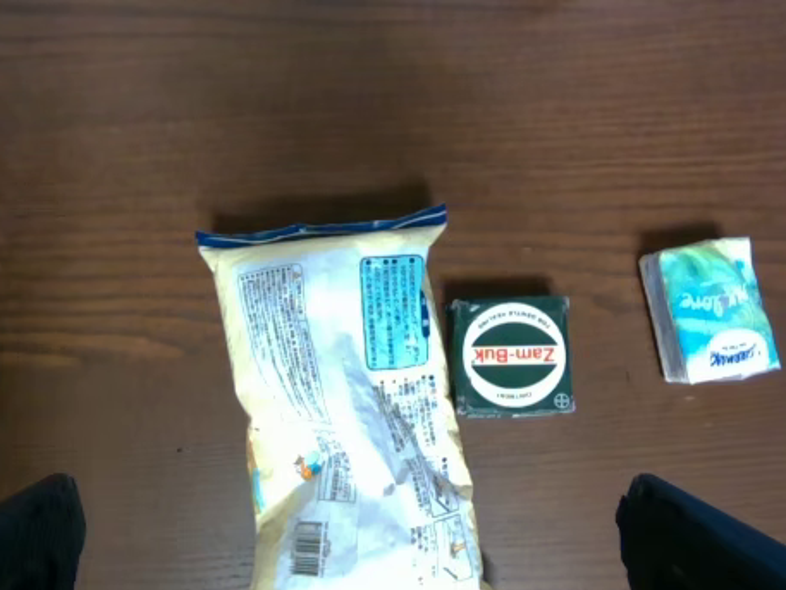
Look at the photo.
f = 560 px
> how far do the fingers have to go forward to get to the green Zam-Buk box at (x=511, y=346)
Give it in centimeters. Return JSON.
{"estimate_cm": 18.9}
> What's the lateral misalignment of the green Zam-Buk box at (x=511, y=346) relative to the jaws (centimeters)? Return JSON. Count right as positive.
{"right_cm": 8.8}
